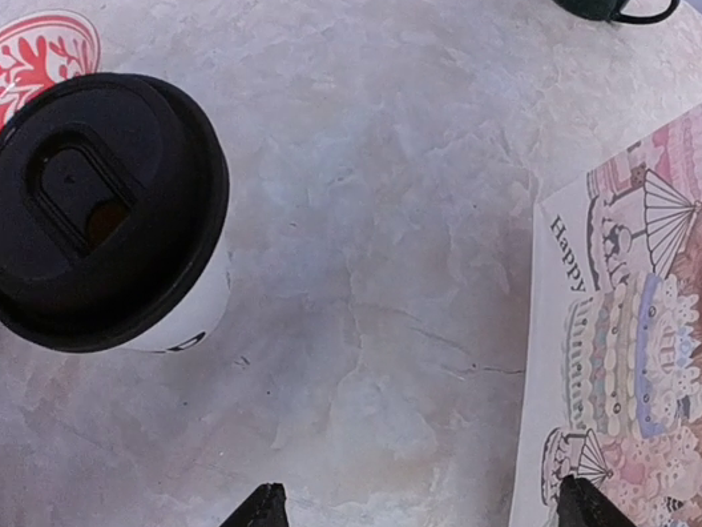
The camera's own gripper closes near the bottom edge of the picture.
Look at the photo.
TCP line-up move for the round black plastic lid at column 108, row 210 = 8.2 centimeters left, 5.6 centimeters up
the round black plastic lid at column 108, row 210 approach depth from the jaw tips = 3.8 centimeters
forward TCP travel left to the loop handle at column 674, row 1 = 30.0 centimeters
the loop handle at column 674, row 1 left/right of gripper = right
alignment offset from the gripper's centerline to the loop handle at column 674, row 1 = 20.9 centimeters right, 15.4 centimeters up
